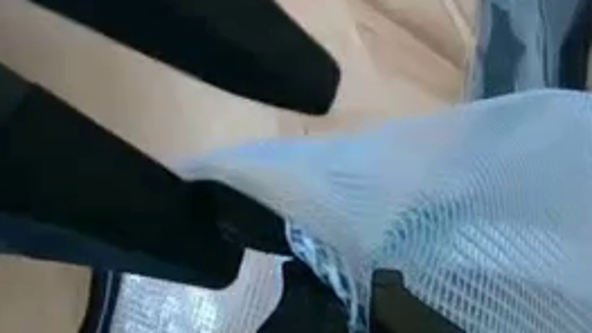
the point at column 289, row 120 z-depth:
14 inches.
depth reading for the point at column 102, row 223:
5 inches.
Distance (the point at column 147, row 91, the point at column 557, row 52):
8 inches.
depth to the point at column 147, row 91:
15 inches.
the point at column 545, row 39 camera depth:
14 inches.
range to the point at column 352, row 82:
14 inches.
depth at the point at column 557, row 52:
14 inches.
